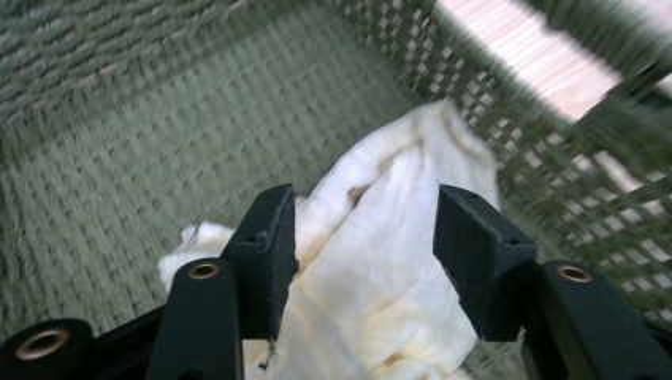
Can the camera see the basket right now? (Y/N)
Y
Distance of pixel (0,162) from the lens? Answer in a sentence.
Pixel (0,162) sits about 23.3 cm away.
How far into the scene is pixel (343,303), counting from the camera? Answer in a sentence.
I'd estimate 17.9 cm.
dist pixel (449,76) to the cloth near (381,262)? Answer in a sentence.
My estimate is 10.3 cm.
